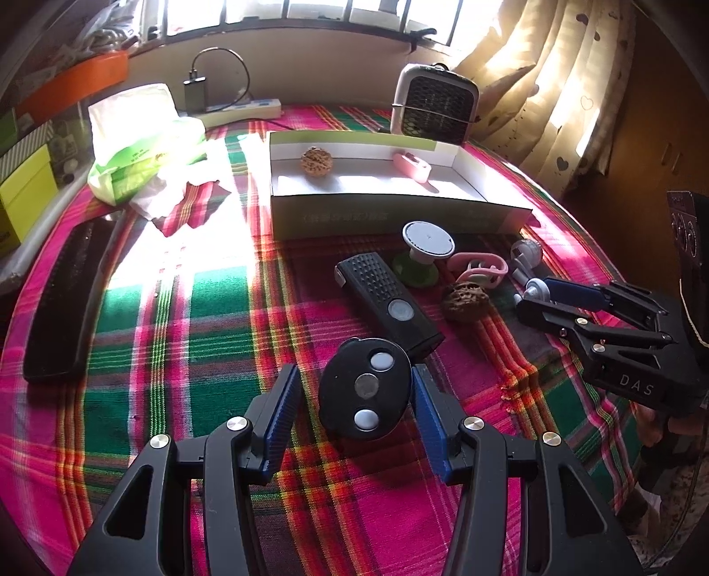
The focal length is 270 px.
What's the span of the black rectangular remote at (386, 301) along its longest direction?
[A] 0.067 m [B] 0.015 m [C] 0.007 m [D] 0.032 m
[A] 0.067 m
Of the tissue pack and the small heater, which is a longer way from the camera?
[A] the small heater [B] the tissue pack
[A] the small heater
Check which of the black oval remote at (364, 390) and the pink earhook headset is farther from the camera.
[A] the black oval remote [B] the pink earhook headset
[B] the pink earhook headset
